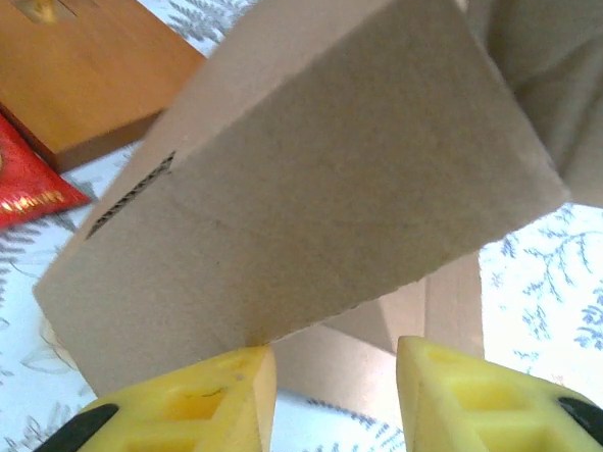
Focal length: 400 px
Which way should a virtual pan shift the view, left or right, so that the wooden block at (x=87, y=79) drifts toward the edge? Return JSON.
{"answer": "right"}
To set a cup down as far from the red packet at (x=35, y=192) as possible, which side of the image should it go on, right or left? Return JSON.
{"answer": "right"}
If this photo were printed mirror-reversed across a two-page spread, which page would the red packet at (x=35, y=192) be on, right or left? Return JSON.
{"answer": "right"}
